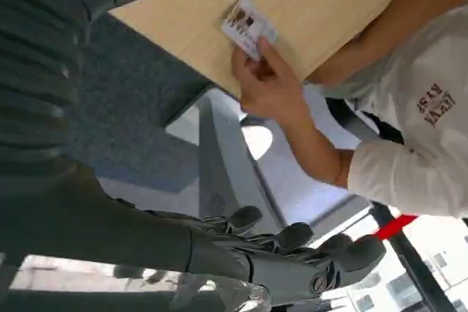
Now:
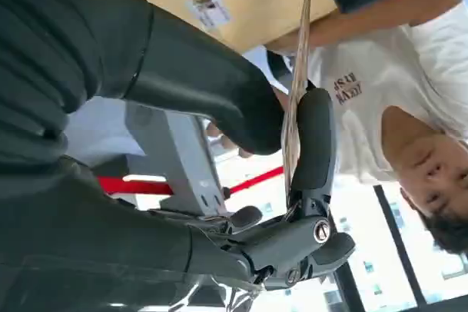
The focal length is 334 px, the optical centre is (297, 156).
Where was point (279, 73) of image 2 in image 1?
[347, 121]
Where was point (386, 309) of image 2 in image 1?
out of view
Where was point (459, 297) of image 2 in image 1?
out of view
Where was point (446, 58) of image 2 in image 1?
out of view
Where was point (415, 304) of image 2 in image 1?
out of view
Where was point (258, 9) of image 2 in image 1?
[305, 16]
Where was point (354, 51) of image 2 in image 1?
[430, 57]
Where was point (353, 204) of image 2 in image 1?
out of view
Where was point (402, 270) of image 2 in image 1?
out of view
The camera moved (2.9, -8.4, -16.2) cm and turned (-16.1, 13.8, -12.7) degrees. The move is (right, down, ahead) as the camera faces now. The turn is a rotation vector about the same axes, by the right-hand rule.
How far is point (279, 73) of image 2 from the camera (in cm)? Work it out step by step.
Same point in image 1: (347, 121)
Lens distortion: small
Corrected for the turn = (347, 121) rotated by (16.1, -13.8, 12.7) degrees = (285, 26)
Parallax in y = 26 − 73 = -47 px
Pixels from centre = 26 − 156 = -130 px
Depth = (focal length × move down − pixels from centre × move ahead) ÷ parallax = (334 × (-8.4) − (-130) × (-16.2)) ÷ (-47) = (-2805.6 − 2106) ÷ (-47) = -4911.6 ÷ (-47) = 104.5 cm
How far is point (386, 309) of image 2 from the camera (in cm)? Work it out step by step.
Same point in image 1: out of view, so can't triangulate
Depth ≈ 308.4 cm
